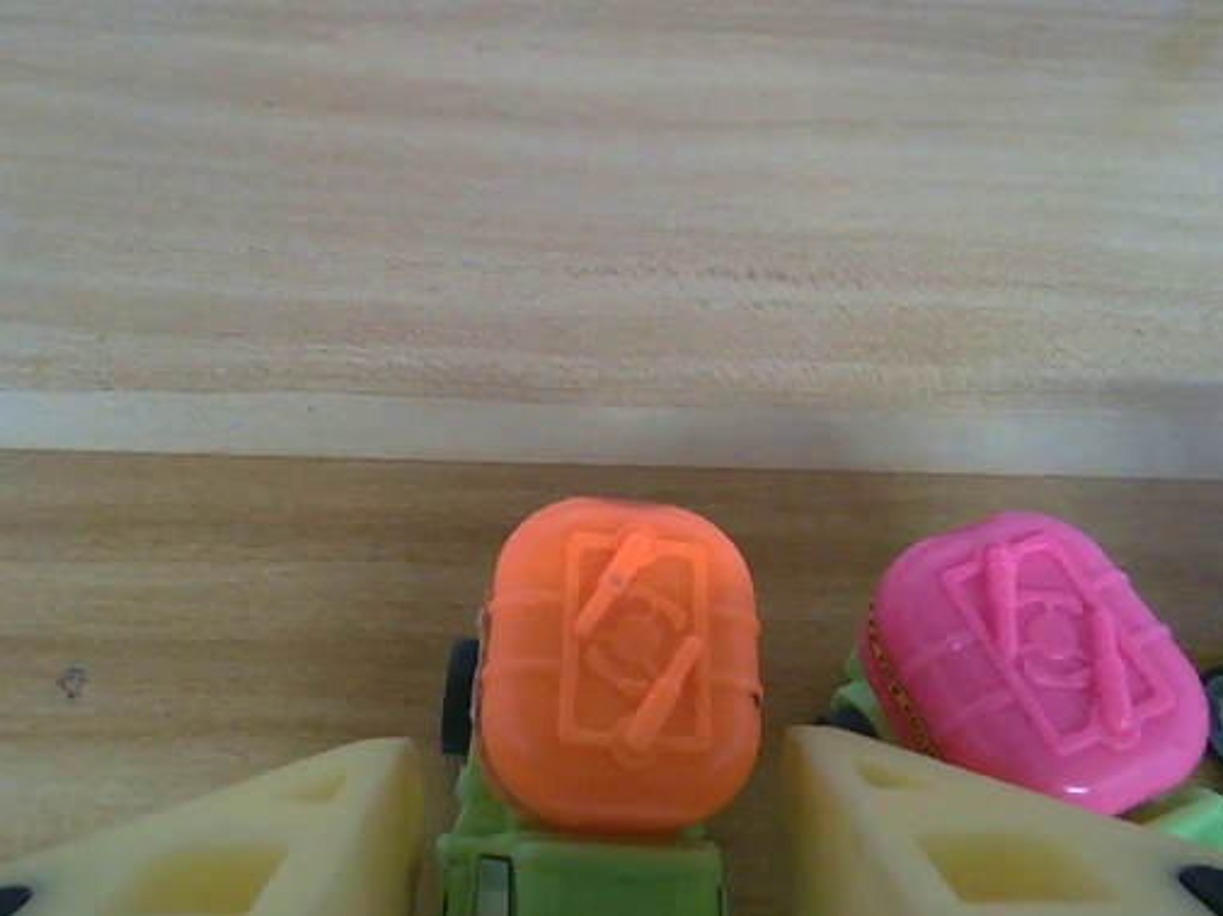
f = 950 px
Question: To line the orange-topped block seen at x=618, y=703 up vertically with the pink-topped block seen at x=1018, y=660 in the picture, must the orange-topped block seen at x=618, y=703 slide to the left?
Answer: no

Question: If a tracker's offset is estimated x minus true x (rightward positive), and it put the estimate on the pink-topped block seen at x=1018, y=660 when the truth was the orange-topped block seen at x=618, y=703, is the offset negative or positive?
Answer: positive

